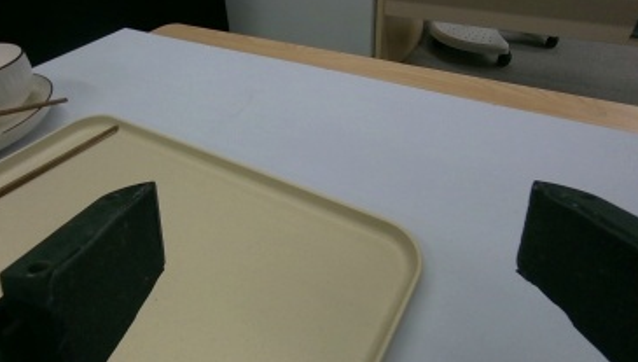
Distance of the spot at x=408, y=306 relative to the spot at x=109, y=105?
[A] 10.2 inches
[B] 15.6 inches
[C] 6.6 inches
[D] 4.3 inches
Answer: B
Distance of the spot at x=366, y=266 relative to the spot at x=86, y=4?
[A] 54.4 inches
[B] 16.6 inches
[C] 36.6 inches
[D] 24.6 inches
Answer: A
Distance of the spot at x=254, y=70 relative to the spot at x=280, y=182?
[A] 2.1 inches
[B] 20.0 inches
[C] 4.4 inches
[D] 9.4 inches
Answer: D
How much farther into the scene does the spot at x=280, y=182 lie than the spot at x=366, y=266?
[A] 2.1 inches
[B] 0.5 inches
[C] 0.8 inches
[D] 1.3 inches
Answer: A
